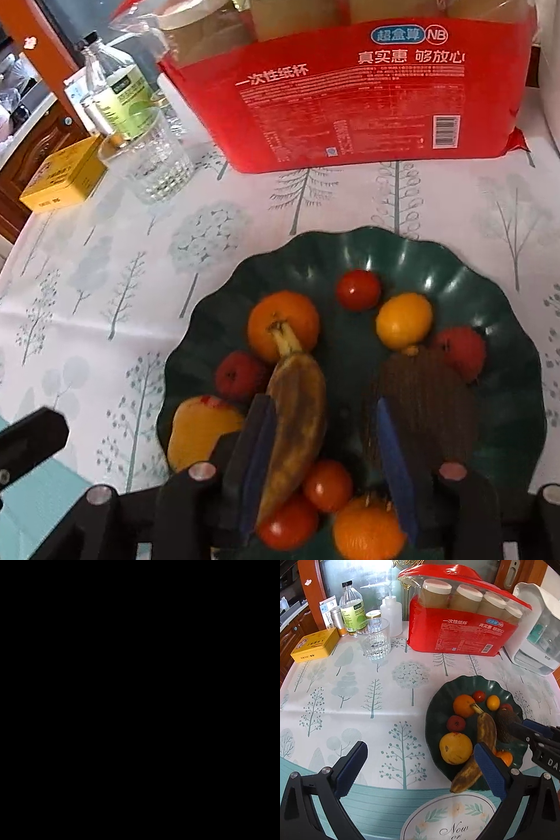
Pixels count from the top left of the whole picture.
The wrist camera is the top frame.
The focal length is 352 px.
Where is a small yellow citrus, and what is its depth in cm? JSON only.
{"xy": [404, 321], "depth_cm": 20.0}
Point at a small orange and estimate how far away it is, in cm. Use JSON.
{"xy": [368, 530], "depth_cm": 14.9}
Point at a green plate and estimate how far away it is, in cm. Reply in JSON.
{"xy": [509, 371], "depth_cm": 18.4}
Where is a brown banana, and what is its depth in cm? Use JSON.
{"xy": [296, 423], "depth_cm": 16.0}
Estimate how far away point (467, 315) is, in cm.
20.7
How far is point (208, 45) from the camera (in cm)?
18.4
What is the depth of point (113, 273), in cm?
31.9
